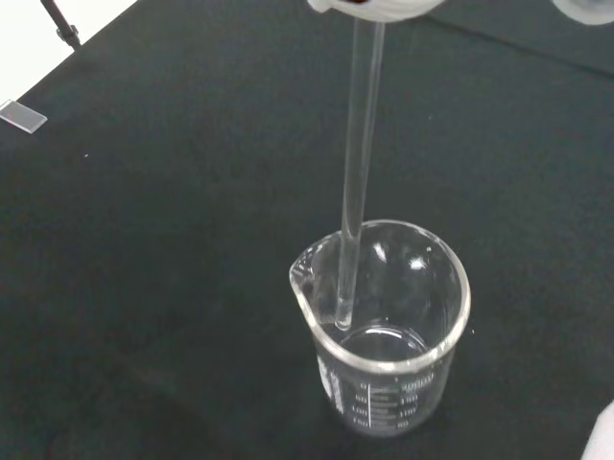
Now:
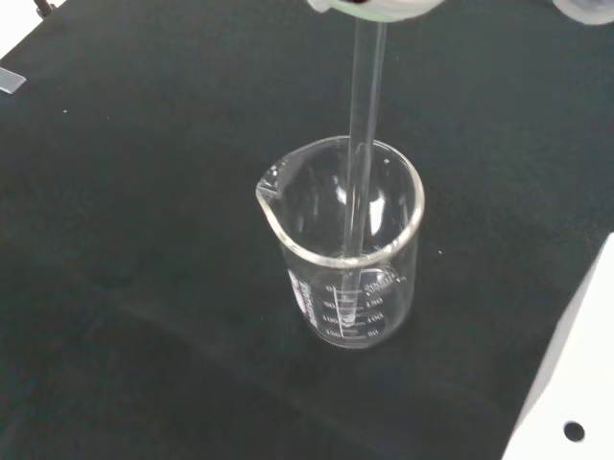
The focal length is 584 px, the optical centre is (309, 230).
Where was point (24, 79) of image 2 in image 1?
[45, 118]
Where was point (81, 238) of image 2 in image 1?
[96, 294]
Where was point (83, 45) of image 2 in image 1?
[107, 86]
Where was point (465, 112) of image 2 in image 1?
[499, 179]
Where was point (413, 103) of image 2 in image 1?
[444, 167]
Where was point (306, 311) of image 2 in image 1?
[332, 397]
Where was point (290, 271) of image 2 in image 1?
[319, 359]
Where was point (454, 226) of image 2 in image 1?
[487, 304]
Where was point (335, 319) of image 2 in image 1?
[365, 411]
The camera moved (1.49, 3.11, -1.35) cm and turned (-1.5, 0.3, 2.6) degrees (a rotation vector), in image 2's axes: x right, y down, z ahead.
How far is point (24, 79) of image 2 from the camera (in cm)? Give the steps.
Same point in image 1: (45, 118)
Lens distortion: small
Corrected for the turn = (45, 118) rotated by (1.5, -0.3, -2.6) degrees = (35, 114)
Disparity in y = 114 − 79 = 35 px
Pixels from centre = 114 − 230 = -116 px
Depth = (focal length × move down − pixels from centre × move ahead) ÷ disparity = (584 × 3.11 − (-116) × (-1.35)) ÷ 35 = (1816.24 − 156.6) ÷ 35 = 1659.64 ÷ 35 = 47.4 cm
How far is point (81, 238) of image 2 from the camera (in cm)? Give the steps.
Same point in image 1: (96, 294)
Lens distortion: small
Corrected for the turn = (96, 294) rotated by (1.5, -0.3, -2.6) degrees = (96, 288)
Disparity in y = 288 − 238 = 50 px
Pixels from centre = 288 − 230 = 58 px
Depth = (focal length × move down − pixels from centre × move ahead) ÷ disparity = (584 × 3.11 − 58 × (-1.35)) ÷ 50 = (1816.24 − (-78.3)) ÷ 50 = 1894.54 ÷ 50 = 37.9 cm
